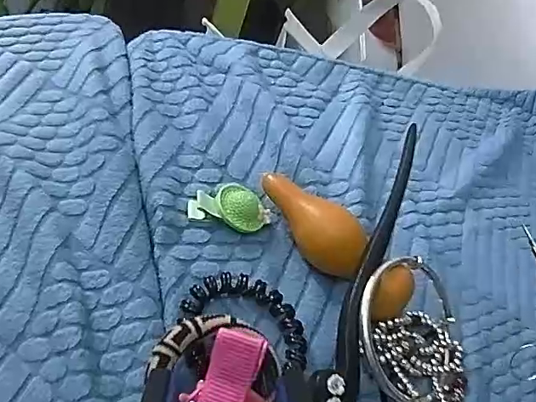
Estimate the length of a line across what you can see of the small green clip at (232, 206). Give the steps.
True span ≈ 3.7 cm
Edges: (194, 197), (272, 216)
Span in the image = √((272 - 194)² + (216 - 197)²) = 80 px
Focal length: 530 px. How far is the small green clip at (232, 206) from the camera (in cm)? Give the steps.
Distance from the camera = focal length · true span / span in the image = 530 · 3.7 / 80 = 24.5 cm
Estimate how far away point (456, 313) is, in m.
0.250
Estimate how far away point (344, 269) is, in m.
0.225
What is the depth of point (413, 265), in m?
0.221
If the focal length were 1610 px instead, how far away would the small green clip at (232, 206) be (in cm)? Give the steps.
Distance from the camera = focal length · true span / span in the image = 1610 · 3.7 / 80 = 74.5 cm
